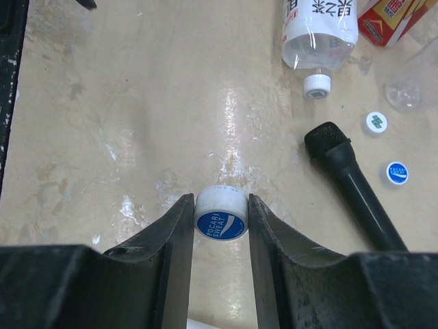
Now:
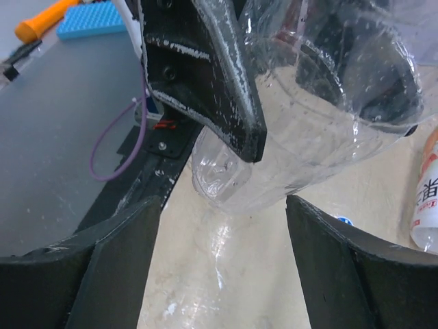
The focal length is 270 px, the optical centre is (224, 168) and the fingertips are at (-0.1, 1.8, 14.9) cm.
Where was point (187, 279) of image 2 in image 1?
[75, 164]
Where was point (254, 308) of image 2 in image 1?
[154, 165]
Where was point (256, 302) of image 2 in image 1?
[156, 159]
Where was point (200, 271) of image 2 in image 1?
[87, 150]
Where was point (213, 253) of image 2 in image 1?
[95, 129]
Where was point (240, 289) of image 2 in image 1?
[135, 154]
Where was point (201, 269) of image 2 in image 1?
[87, 148]
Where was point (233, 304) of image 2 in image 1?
[133, 169]
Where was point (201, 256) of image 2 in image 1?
[83, 136]
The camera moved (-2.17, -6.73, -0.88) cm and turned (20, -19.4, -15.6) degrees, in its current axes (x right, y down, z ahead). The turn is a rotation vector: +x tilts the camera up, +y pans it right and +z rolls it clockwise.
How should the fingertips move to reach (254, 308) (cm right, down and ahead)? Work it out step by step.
Same point in image 1: (154, 165)
Lens distortion: small
Corrected for the turn = (154, 165) rotated by (-20, 19.4, 15.6) degrees = (236, 254)
Parallax in y = 254 - 308 = -54 px
Pixels from centre = 254 - 168 = 86 px
Depth = (focal length * move down - pixels from centre * move ahead) / parallax = (270 * (-6.73) - 86 * (-0.88)) / (-54) = (-1817.1 - (-75.68)) / (-54) = -1741.42 / (-54) = 32.2 cm
Right of the camera = (x - centre x) * depth / focal length = (254 - 224) * 32.2 / 270 = 3.6 cm
Down from the camera = (y - centre y) * depth / focal length = (308 - 168) * 32.2 / 270 = 16.7 cm
From the fingertips = (right, down, depth) - fingertips = (3.6, 16.7, 32.2) - (-0.1, 1.8, 14.9) = (3.7, 14.9, 17.3) cm
If I closed now, would that point be between the fingertips? no
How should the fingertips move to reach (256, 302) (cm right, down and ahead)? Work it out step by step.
Same point in image 1: (156, 159)
Lens distortion: small
Corrected for the turn = (156, 159) rotated by (-20, 19.4, 15.6) degrees = (240, 249)
Parallax in y = 249 - 302 = -53 px
Pixels from centre = 249 - 168 = 81 px
Depth = (focal length * move down - pixels from centre * move ahead) / parallax = (270 * (-6.73) - 81 * (-0.88)) / (-53) = (-1817.1 - (-71.28)) / (-53) = -1745.82 / (-53) = 32.9 cm
Right of the camera ~ 4.0 cm
Down from the camera ~ 16.4 cm
From the fingertips = (right, down, depth) - fingertips = (4.0, 16.4, 32.9) - (-0.1, 1.8, 14.9) = (4.1, 14.6, 18.0) cm
If I closed now, would that point be between the fingertips? no
